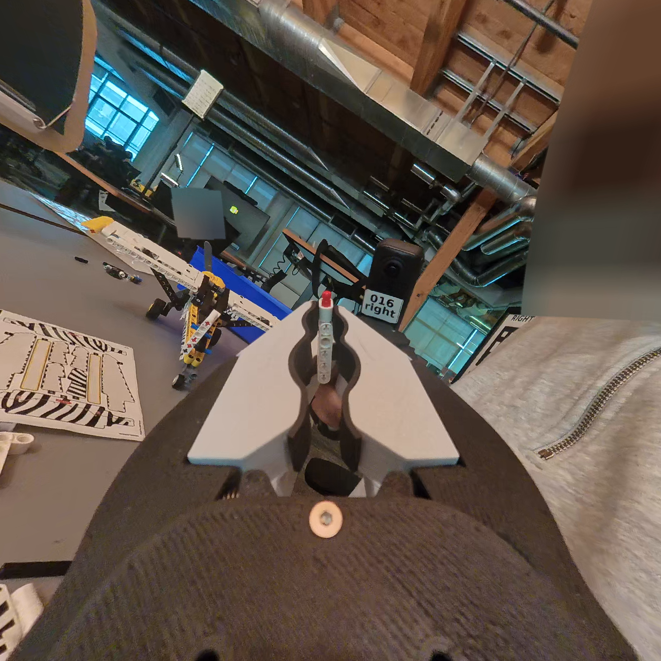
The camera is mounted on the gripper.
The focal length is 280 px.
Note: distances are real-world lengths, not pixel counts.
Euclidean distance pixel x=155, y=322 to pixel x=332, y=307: 0.4 metres.
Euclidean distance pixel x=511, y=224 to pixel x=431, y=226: 1.7 metres.
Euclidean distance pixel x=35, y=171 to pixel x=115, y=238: 5.5 metres.
